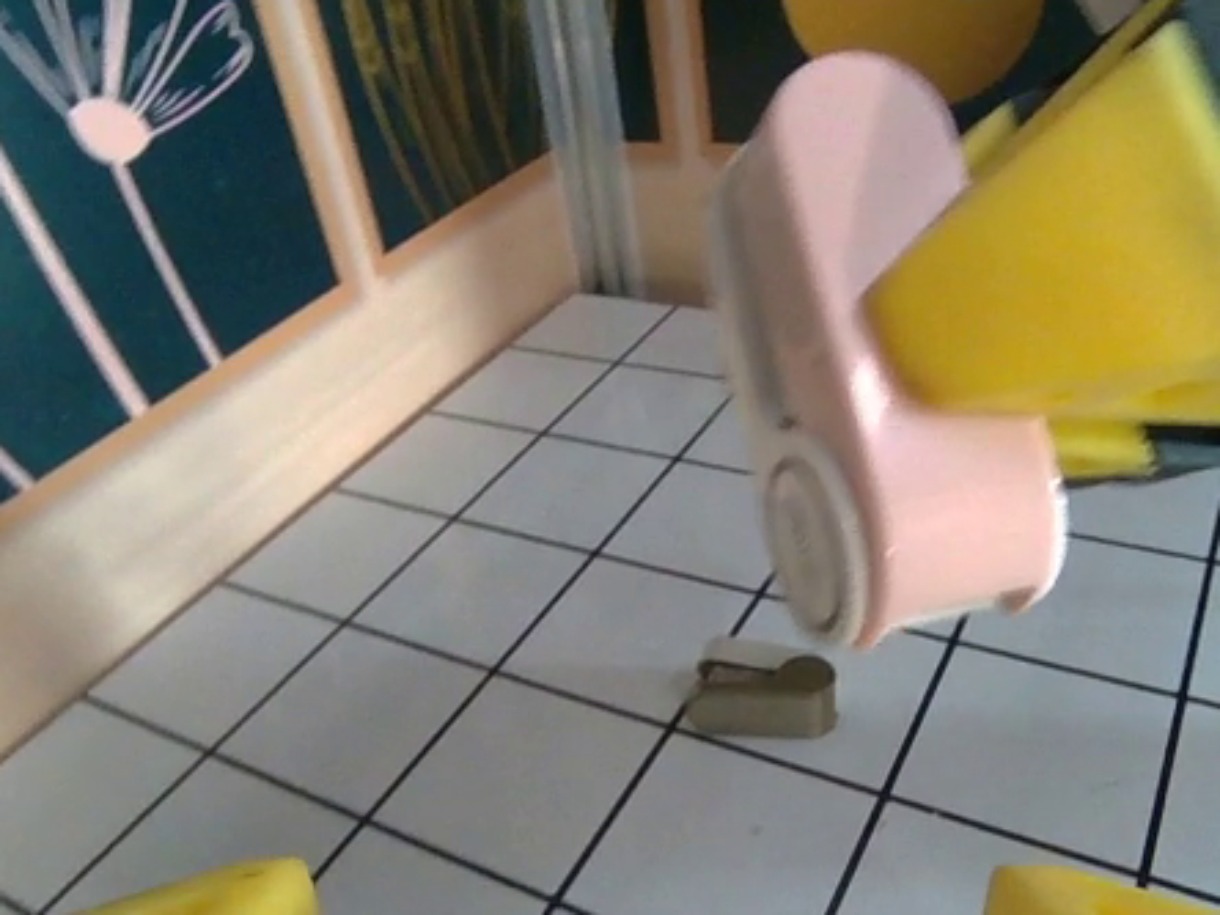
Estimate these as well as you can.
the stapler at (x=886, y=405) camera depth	114 millimetres
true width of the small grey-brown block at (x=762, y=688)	63 millimetres
